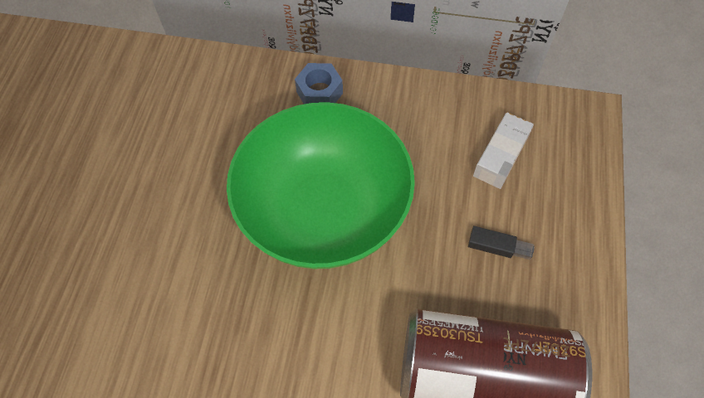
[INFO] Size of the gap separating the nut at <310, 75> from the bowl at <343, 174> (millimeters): 33
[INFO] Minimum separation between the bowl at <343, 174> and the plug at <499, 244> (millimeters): 61
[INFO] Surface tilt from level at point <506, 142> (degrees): 0
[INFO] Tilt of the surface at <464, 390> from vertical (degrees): 44
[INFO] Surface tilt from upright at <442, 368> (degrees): 67
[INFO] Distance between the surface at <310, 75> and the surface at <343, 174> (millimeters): 106
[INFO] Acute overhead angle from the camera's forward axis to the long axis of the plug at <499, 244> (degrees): 72
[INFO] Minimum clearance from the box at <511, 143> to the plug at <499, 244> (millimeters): 46
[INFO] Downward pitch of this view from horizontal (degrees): 63
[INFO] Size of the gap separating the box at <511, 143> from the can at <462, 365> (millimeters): 129
